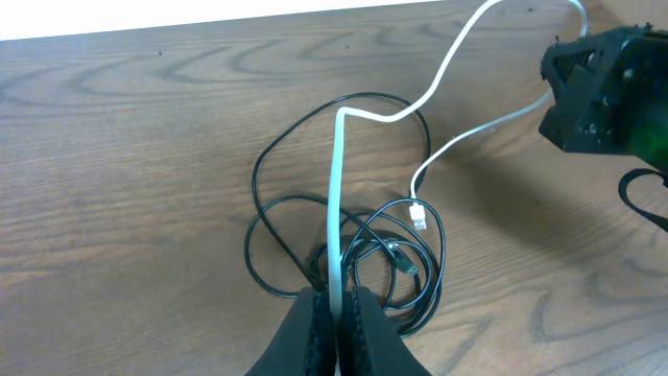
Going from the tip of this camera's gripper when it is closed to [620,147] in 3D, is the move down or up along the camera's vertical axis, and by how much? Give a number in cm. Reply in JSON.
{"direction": "up", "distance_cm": 5.7}

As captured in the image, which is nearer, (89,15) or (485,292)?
(485,292)

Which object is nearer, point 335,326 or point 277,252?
point 335,326

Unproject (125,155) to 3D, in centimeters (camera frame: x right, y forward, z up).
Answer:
(-24.4, 38.9, 3.8)

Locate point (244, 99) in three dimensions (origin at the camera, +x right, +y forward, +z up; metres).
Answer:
(-0.123, 0.454, 0.119)

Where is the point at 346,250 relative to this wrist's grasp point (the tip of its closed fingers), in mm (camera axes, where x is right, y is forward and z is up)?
(11, 272, -33)

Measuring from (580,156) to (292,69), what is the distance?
440 mm

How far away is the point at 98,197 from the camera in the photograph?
1.179 ft

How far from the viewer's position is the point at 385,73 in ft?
1.701

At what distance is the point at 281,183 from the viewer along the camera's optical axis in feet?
1.314

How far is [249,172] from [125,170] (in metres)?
0.137

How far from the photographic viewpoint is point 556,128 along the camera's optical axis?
20.2 centimetres

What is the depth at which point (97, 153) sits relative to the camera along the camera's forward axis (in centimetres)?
38.5

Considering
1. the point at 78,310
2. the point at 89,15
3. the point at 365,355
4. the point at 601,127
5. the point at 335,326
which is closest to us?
the point at 365,355

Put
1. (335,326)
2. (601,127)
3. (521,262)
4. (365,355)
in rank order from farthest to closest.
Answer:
(521,262) → (601,127) → (335,326) → (365,355)

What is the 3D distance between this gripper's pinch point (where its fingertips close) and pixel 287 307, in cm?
25.7

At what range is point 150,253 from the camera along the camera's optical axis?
33.9 centimetres

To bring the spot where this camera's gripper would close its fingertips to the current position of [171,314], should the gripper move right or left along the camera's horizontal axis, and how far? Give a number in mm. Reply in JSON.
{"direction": "left", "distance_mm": 154}

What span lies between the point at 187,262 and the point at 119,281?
62 mm

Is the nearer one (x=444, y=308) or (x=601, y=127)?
(x=601, y=127)

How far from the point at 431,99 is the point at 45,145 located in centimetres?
49.6

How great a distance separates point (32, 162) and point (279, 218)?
277mm

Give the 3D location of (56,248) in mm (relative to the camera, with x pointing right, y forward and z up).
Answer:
(-275, 329, -59)

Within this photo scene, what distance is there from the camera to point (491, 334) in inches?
13.74

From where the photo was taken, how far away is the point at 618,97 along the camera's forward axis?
0.182 metres

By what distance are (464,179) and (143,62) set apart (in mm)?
462

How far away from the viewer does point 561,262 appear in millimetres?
400
